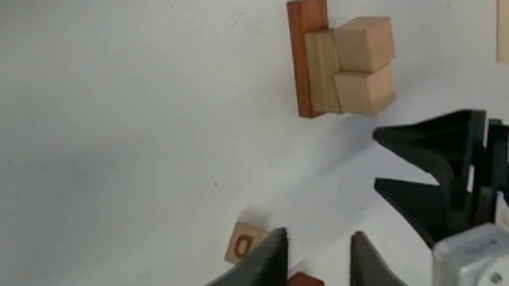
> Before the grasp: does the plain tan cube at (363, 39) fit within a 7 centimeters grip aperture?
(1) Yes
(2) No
1
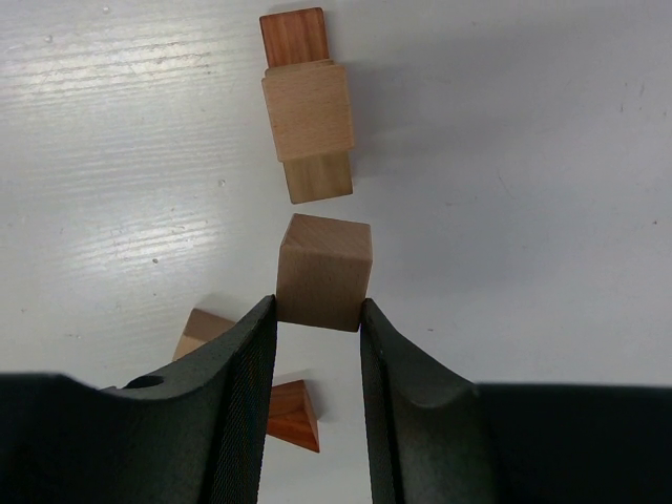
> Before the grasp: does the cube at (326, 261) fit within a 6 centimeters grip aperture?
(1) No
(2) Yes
2
